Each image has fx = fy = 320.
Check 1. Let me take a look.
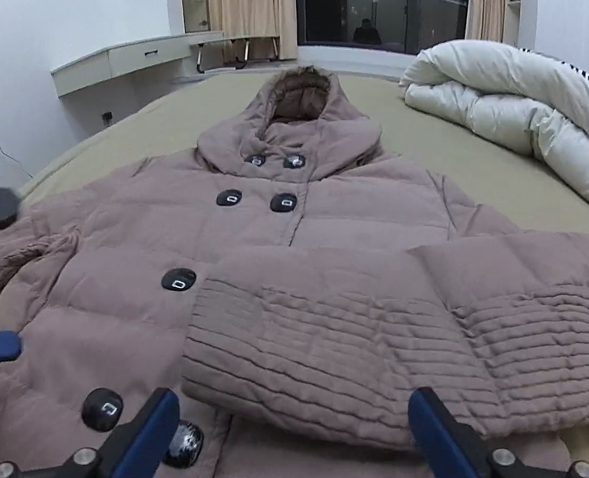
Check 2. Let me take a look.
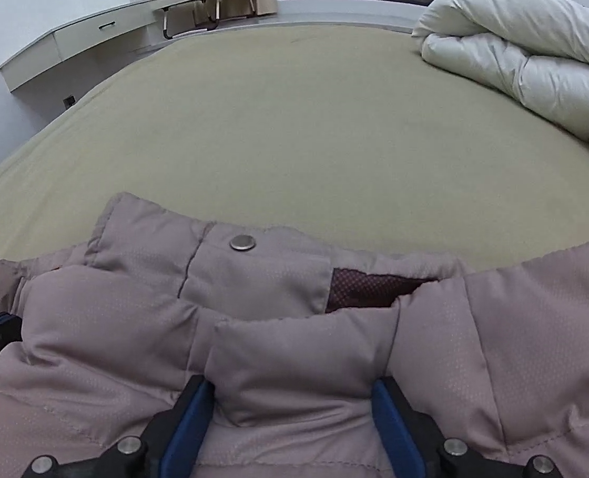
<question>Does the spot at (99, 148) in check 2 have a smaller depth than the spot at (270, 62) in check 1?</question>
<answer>yes</answer>
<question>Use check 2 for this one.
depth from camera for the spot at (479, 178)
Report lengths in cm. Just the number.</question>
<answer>26.2</answer>
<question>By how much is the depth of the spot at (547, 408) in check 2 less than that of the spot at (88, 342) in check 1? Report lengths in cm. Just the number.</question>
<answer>7.2</answer>
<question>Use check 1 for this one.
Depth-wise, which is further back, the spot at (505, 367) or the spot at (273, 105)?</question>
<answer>spot at (273, 105)</answer>
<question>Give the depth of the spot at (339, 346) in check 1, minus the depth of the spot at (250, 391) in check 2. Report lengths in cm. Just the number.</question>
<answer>2.5</answer>
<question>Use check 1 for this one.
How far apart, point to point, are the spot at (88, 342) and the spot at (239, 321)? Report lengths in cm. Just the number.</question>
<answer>10.9</answer>
